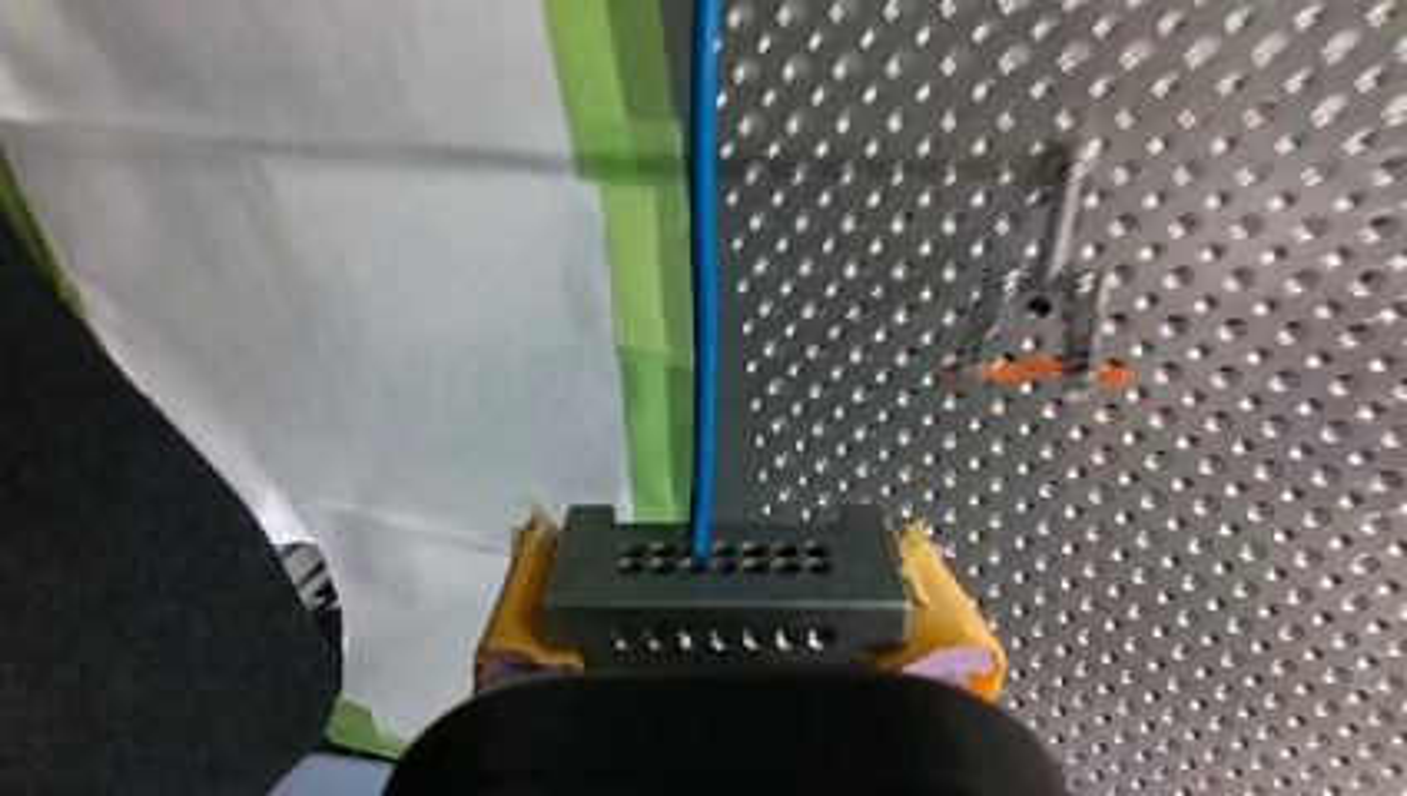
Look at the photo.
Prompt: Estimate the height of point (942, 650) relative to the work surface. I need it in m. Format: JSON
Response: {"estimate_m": 0.289}

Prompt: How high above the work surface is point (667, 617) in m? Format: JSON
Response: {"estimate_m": 0.299}

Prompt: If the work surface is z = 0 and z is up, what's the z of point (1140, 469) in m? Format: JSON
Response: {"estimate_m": 0.000}

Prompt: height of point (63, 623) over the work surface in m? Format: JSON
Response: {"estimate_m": 0.115}

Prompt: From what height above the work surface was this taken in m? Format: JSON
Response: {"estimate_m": 0.381}

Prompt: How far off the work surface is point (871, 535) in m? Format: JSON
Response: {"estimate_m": 0.276}

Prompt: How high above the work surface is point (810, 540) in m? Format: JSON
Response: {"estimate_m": 0.279}

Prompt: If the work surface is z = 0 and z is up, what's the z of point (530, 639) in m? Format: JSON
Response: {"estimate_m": 0.304}

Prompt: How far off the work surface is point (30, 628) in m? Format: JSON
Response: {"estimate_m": 0.129}

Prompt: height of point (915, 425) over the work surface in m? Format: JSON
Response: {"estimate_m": 0.000}

